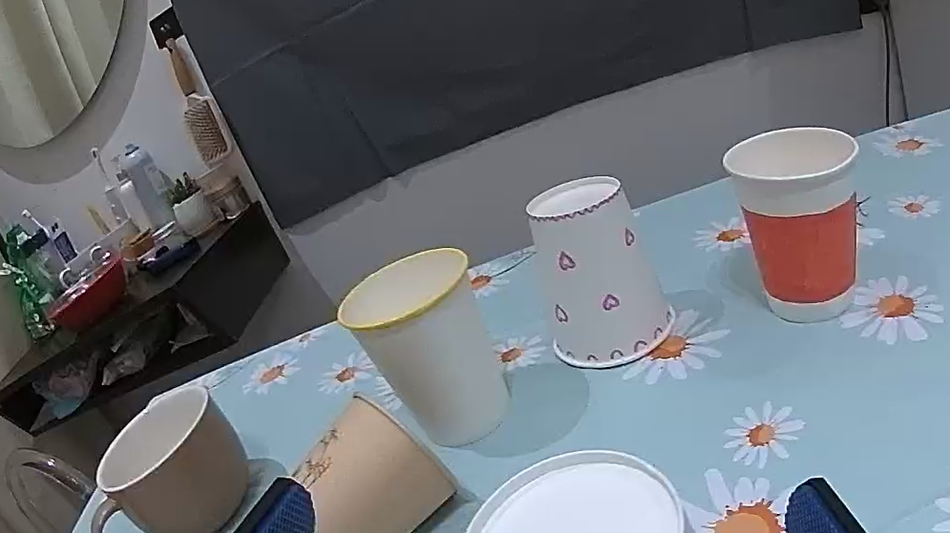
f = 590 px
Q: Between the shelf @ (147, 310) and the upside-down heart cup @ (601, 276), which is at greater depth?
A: The shelf.
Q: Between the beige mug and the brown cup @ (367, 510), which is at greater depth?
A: The beige mug.
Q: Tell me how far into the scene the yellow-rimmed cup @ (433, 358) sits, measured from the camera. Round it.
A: 28 cm.
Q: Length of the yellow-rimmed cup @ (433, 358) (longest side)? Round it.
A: 11 cm.
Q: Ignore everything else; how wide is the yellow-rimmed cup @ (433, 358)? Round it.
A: 6 cm.
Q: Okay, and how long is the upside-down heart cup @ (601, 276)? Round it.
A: 11 cm.
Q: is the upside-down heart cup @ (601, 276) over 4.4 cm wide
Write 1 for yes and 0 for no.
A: 1
